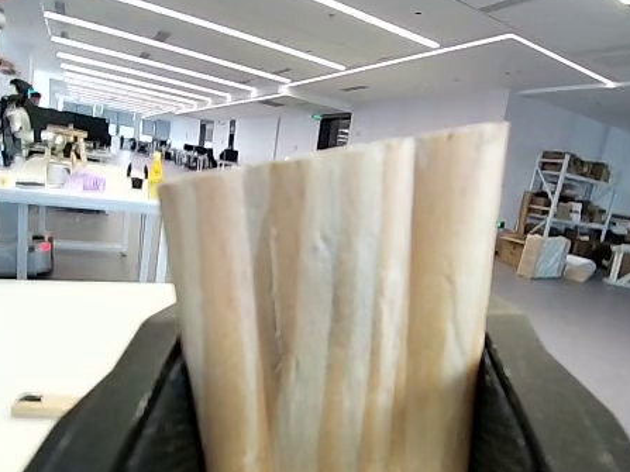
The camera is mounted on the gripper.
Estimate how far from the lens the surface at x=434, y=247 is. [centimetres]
6.2 cm
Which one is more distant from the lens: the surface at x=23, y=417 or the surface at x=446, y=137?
The surface at x=23, y=417
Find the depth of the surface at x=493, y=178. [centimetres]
6.2 cm
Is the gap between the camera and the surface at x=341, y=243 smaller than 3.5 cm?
No
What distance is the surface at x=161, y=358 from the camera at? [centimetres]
6.7 cm
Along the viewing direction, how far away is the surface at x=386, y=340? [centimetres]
6.4 cm
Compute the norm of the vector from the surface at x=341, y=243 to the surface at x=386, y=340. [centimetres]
1.7 cm
